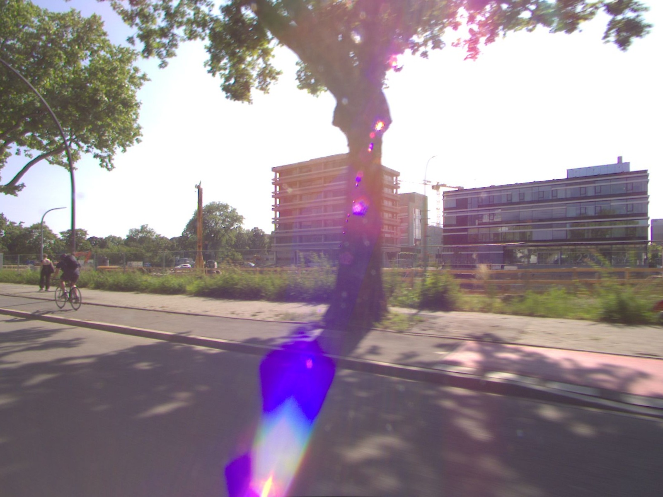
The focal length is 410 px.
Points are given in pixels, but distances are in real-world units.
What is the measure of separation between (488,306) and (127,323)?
9322 millimetres

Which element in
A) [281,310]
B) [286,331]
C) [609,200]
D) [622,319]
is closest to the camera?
[286,331]

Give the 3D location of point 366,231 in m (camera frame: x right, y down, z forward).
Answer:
(0.76, -0.35, 8.78)

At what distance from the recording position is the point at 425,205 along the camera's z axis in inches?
497

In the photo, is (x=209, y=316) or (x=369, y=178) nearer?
(x=369, y=178)

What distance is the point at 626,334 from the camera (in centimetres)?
777

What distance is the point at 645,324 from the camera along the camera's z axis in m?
8.93

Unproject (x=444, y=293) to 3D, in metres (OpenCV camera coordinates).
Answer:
(3.23, 1.25, 11.61)

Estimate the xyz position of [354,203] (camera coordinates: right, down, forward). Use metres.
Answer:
(0.51, -0.93, 8.94)

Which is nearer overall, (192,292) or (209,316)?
(209,316)

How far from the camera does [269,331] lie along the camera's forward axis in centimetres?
835

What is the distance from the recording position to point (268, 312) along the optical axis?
11.0m

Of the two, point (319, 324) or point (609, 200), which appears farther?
point (609, 200)

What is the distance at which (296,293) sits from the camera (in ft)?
45.2

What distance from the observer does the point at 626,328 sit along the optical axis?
8341 mm

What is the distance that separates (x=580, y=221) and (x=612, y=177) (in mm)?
9075

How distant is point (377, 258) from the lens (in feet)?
29.3

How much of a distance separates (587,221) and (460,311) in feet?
264

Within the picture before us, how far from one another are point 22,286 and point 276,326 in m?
20.0

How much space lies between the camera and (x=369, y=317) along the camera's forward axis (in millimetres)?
8670

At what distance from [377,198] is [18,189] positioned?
24439 millimetres

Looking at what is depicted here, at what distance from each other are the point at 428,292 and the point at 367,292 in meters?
3.68

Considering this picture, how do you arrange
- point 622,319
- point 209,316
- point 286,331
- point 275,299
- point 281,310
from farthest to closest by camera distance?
point 275,299 > point 281,310 > point 209,316 > point 622,319 > point 286,331
